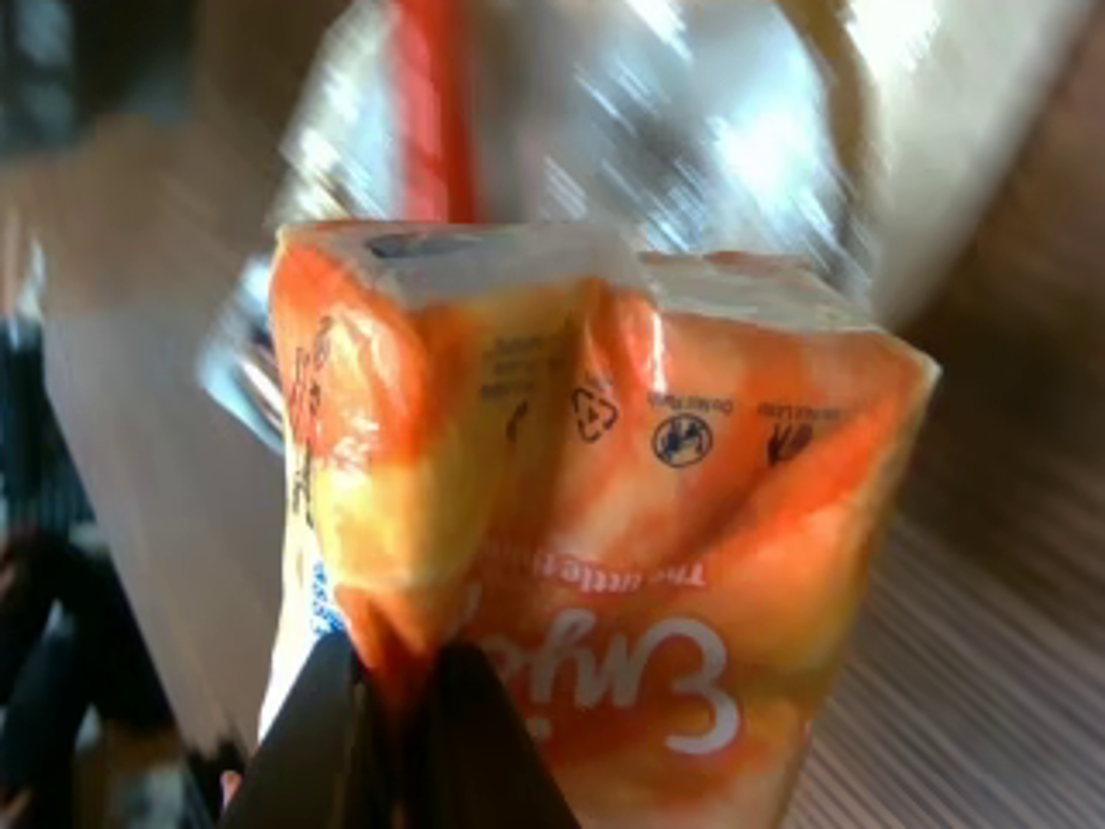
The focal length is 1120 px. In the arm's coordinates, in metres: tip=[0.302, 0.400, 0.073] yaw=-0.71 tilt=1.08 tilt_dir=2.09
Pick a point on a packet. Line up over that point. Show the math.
Packet: pixel (607, 424)
Where the gripper would land: (987, 543)
Offset right in the picture ≈ 0.010 m, after correcting for the viewing angle (in raw pixels, the point is left of the landing spot)
Offset up in the picture ≈ 0.025 m
Picture right, in the arm's axes = (cos(yaw), sin(yaw)) = (cos(-0.71), sin(-0.71)) = (0.758, -0.652)
Picture up, in the arm's axes = (-sin(yaw), cos(yaw)) = (0.652, 0.758)
Move = offset right × picture right + offset up × picture up = 0.010 × (0.758, -0.652) + 0.025 × (0.652, 0.758) = (0.024, 0.012) m
New position = tip + move = (0.302, 0.400) + (0.024, 0.012) = (0.326, 0.412) m
Distance to move = √(0.024² + 0.012²) = 0.027 m
Lined up to begin with (within 0.02 m)? 0.027 ≥ 0.02, so no
